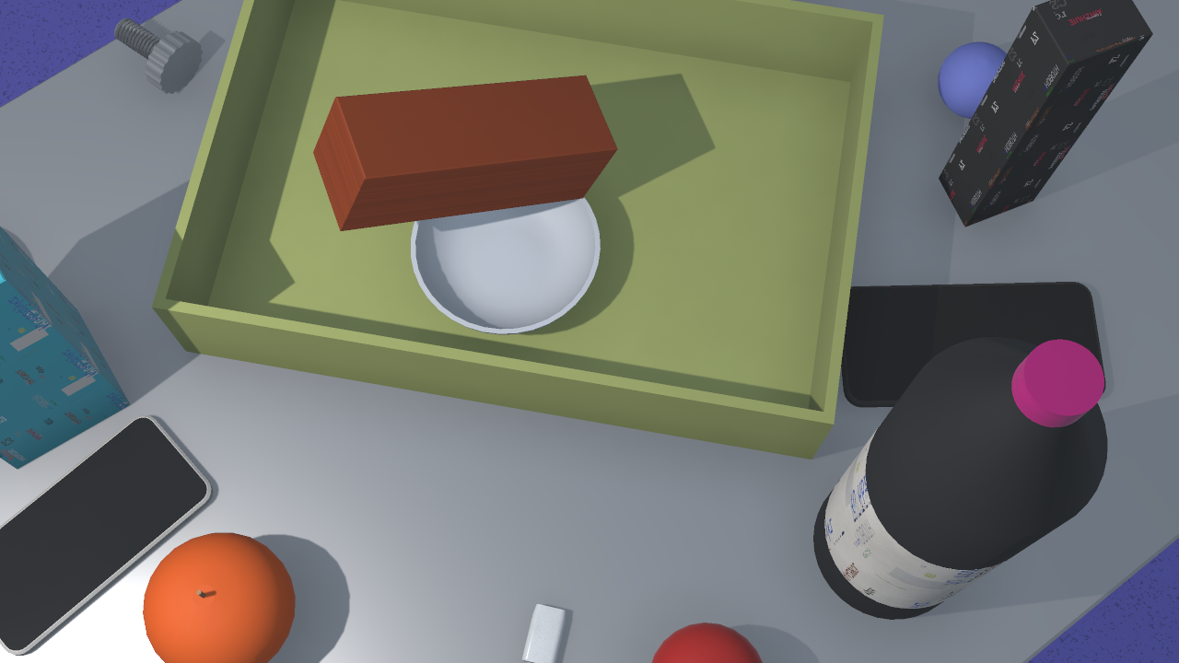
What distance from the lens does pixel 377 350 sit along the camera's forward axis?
79.1 centimetres

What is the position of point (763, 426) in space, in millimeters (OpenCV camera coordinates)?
(97, 53, 799)

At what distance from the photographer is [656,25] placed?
2.961 feet

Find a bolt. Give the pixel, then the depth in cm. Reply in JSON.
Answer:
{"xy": [162, 55], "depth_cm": 88.7}

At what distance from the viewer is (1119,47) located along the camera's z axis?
71.4 cm

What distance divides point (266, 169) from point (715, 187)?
28.2 cm

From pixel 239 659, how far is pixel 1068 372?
447 millimetres

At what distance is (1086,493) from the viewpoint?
592 millimetres

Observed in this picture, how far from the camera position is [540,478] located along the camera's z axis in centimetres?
83.7

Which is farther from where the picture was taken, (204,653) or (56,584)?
(56,584)

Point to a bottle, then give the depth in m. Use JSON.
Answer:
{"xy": [964, 473], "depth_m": 0.580}

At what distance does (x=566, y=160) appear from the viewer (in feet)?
2.653

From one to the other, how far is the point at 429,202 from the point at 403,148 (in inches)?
1.69

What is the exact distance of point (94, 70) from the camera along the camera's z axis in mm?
925

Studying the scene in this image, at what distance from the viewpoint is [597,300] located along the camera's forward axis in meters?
0.872

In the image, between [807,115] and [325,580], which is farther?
[807,115]

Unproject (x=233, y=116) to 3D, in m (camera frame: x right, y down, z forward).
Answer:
(-0.213, -0.129, 0.855)

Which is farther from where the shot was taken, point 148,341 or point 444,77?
point 444,77

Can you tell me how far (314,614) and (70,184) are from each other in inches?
12.49
